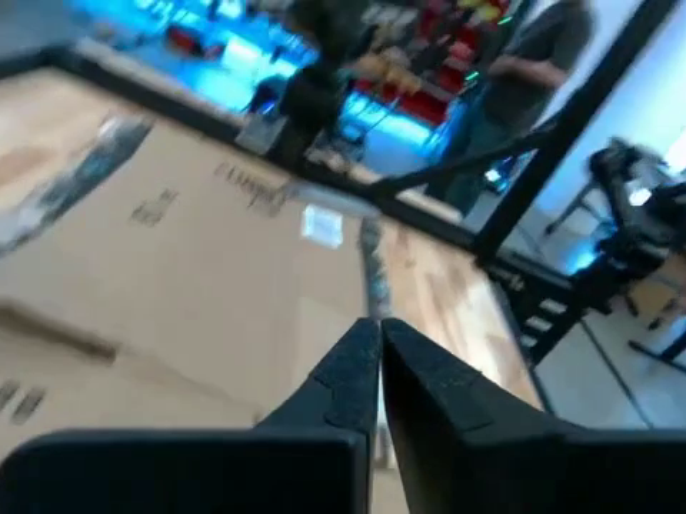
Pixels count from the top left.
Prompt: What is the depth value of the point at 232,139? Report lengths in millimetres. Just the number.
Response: 766

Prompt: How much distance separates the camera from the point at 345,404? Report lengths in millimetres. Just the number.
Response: 64

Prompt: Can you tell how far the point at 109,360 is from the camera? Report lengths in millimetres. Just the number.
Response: 312

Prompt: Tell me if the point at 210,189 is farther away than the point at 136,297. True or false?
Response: True

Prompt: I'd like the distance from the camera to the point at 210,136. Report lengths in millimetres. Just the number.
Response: 753

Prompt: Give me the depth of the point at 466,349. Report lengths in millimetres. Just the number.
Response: 581

